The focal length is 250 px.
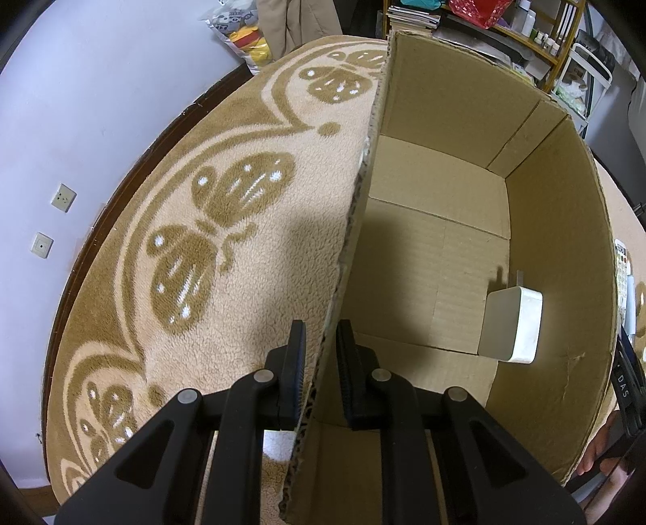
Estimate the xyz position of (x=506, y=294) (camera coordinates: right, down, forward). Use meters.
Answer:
(0.126, 0.021, 0.133)

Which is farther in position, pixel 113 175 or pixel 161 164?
pixel 113 175

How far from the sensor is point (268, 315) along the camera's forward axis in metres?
0.180

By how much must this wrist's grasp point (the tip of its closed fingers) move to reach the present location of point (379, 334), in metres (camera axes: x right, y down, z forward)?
(0.041, 0.014, 0.033)

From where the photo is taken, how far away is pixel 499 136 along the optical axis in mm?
142

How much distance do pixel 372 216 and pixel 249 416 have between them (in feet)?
0.526

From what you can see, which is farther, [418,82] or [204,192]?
[204,192]

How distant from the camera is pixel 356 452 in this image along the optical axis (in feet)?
0.454

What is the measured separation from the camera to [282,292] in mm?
184

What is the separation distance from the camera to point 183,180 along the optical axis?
236mm

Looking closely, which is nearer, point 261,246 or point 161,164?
point 261,246

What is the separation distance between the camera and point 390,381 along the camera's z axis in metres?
0.073

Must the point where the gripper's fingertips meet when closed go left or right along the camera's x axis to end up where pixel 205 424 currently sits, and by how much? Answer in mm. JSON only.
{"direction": "left", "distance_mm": 36}

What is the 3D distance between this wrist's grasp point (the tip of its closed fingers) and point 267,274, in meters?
0.076

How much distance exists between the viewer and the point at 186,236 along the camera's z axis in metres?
0.212

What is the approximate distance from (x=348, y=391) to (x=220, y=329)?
0.138 metres

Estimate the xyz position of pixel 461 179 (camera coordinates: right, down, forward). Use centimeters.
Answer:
(12.6, -7.5, 18.7)

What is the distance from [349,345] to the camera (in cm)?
9.4

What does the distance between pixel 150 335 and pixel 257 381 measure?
0.180 metres

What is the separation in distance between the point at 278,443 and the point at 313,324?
97 mm

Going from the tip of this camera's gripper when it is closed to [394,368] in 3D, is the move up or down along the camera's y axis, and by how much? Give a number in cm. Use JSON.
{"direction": "down", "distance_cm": 3.7}

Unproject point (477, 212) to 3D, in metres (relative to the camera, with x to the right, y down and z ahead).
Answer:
(0.135, -0.044, 0.180)

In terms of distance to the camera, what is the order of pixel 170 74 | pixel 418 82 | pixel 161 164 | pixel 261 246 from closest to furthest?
pixel 418 82, pixel 261 246, pixel 161 164, pixel 170 74

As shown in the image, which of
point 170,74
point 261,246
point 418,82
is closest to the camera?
point 418,82

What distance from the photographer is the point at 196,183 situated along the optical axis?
0.231 meters

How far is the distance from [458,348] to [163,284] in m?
0.255
